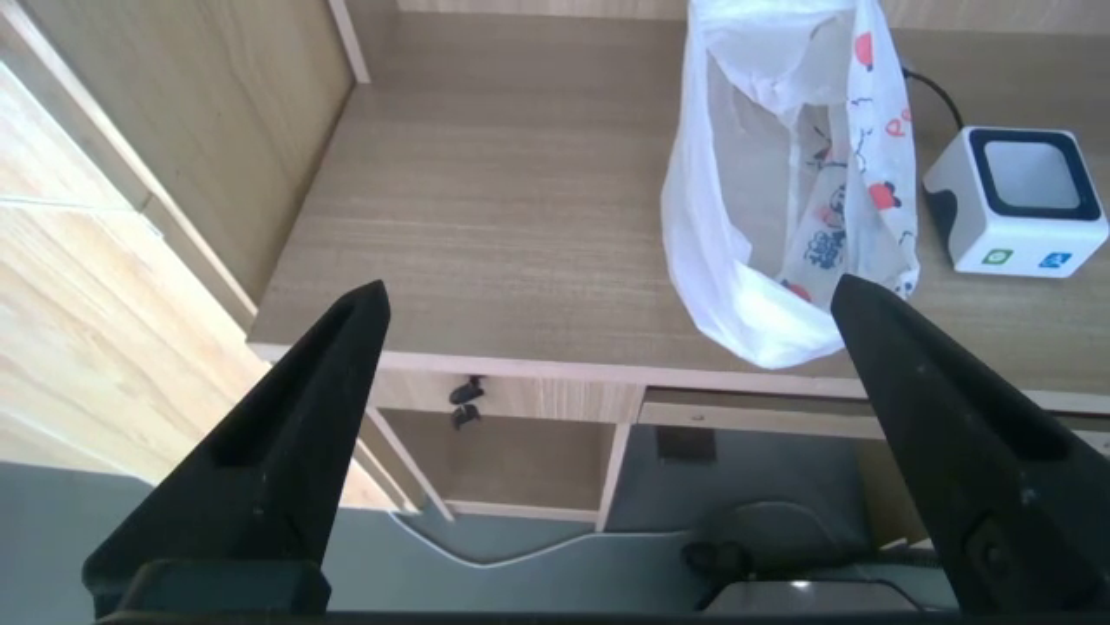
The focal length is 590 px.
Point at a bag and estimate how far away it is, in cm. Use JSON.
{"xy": [791, 184], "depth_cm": 52.8}
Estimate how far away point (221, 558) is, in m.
0.07
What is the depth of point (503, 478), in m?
0.98
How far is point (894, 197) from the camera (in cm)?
44.4
